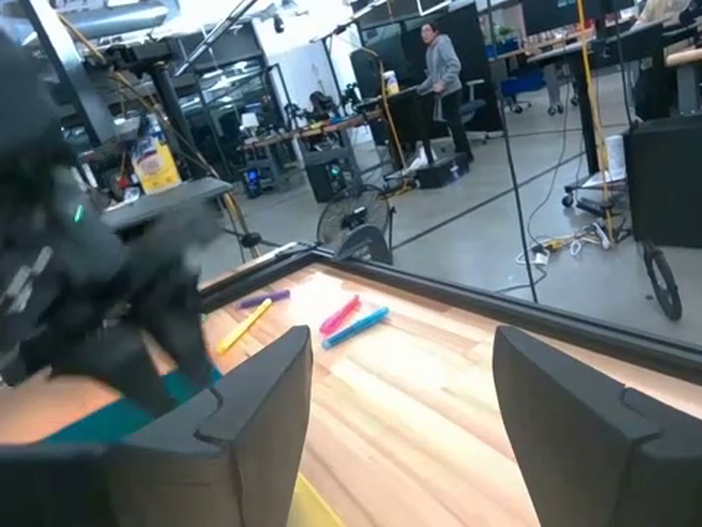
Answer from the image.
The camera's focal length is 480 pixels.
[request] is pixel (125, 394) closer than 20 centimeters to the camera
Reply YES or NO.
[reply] NO.
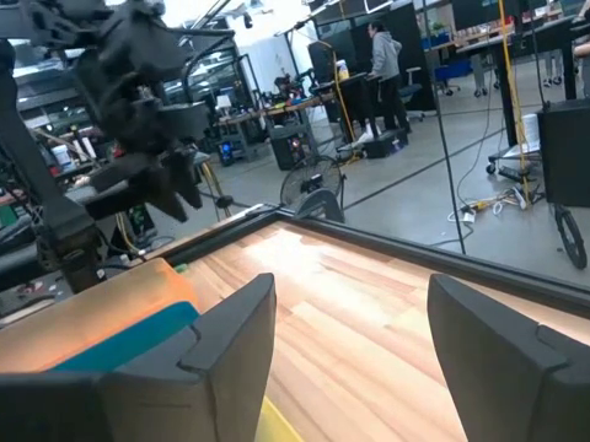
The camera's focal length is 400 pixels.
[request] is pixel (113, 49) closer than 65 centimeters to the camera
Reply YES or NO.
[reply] YES.
